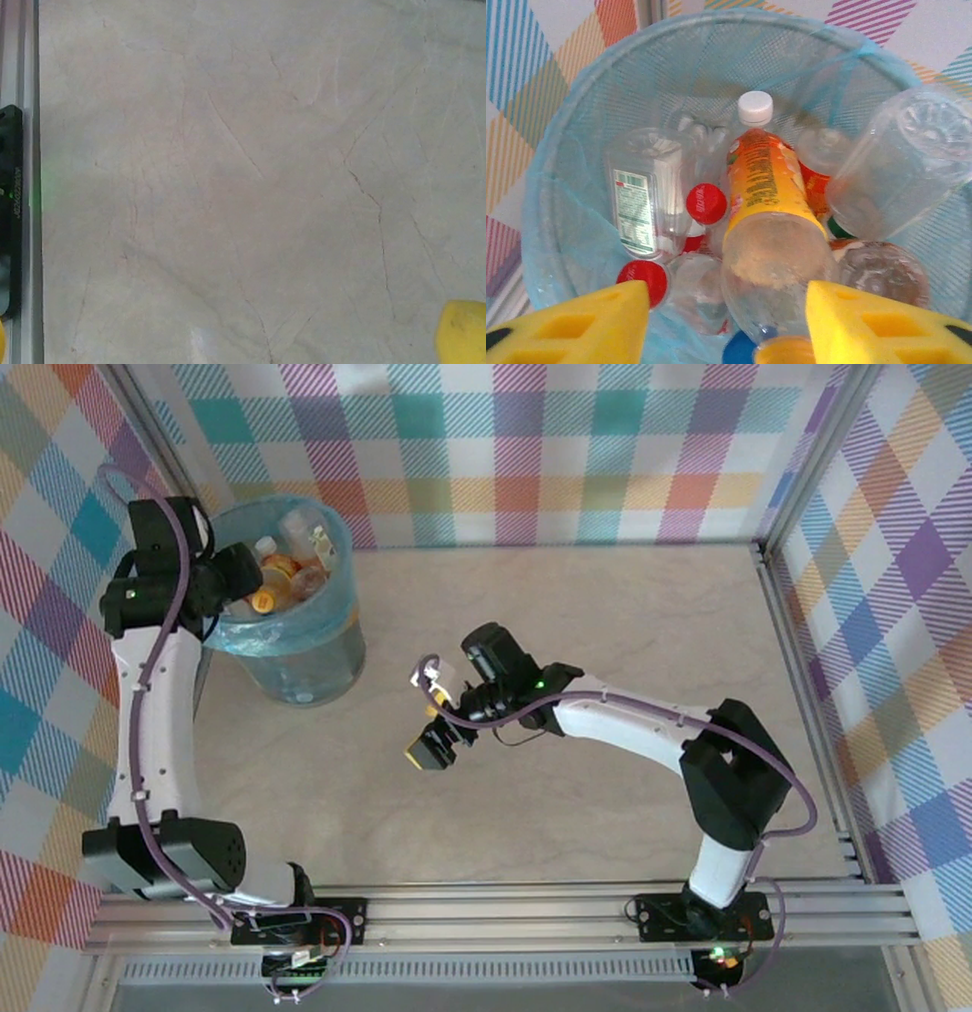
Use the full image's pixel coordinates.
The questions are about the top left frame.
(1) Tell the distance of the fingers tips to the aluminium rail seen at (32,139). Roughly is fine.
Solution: 34 centimetres
